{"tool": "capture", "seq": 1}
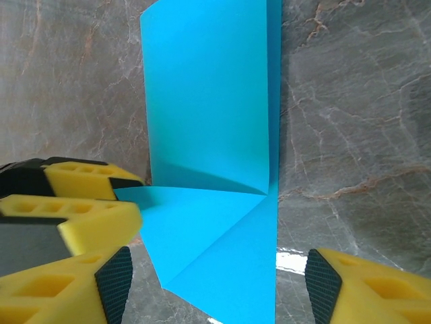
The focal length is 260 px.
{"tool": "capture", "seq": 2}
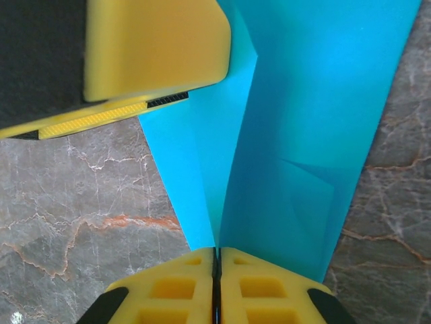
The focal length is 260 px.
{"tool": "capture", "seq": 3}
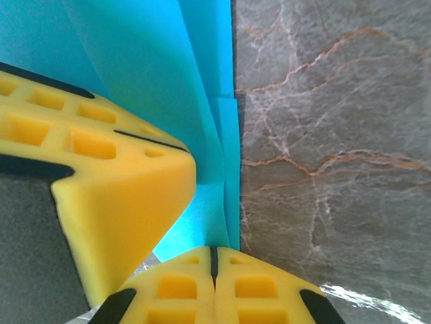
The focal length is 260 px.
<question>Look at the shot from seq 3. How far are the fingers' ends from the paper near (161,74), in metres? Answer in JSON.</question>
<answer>{"estimate_m": 0.06}</answer>
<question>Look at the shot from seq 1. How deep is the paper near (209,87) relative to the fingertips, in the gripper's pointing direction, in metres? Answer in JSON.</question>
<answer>{"estimate_m": 0.07}</answer>
